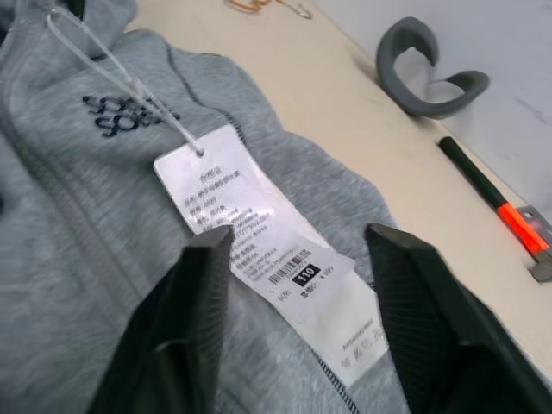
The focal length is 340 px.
Operator: What distance is the paper tag near <268, 241> from the camera at in mm? Digits only.
Robot: 170
Operator: How far is the paper tag near <268, 241> located from the surface at <378, 69> in mm? Digits only.
Robot: 445
Operator: Which one is closer up, the surface at <213, 116> or the surface at <440, 141>?
Robot: surface at <213, 116>
Operator: How far is the surface at <299, 272> from me, looking through this camera in mm? Digits only.
Robot: 164
Operator: Distance of the surface at <303, 290> from the lens in mm? Digits only.
Robot: 158
